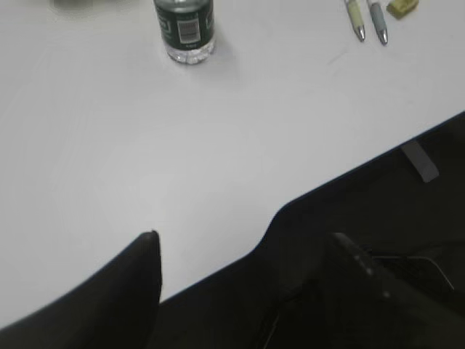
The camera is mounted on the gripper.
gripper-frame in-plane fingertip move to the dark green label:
Left 4.8 centimetres, up 6.9 centimetres.
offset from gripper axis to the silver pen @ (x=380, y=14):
Right 16.7 centimetres, up 8.4 centimetres.
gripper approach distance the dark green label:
27.3 centimetres.
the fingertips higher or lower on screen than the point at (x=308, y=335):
Higher.
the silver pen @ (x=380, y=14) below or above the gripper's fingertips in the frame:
Above.
